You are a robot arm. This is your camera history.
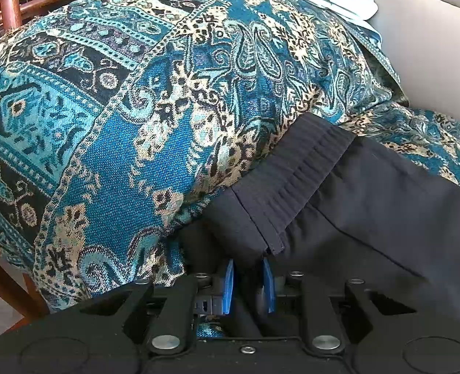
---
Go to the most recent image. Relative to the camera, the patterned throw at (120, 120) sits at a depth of 16.7 centimetres.
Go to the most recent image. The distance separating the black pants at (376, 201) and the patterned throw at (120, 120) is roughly 18.7 centimetres.
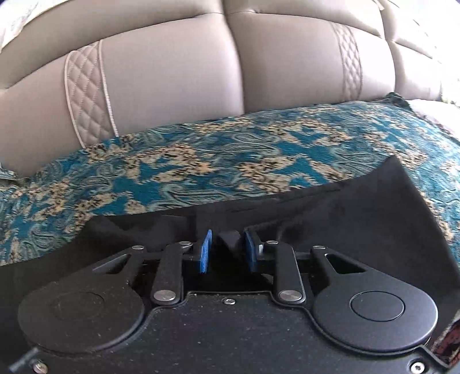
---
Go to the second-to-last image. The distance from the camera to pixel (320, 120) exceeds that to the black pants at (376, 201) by 3.6 centimetres.
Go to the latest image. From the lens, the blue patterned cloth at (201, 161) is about 29.8 centimetres away.
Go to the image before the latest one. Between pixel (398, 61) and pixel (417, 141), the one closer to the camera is pixel (417, 141).
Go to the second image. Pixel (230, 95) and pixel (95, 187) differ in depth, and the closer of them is pixel (95, 187).
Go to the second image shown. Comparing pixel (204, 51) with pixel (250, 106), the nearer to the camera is pixel (204, 51).
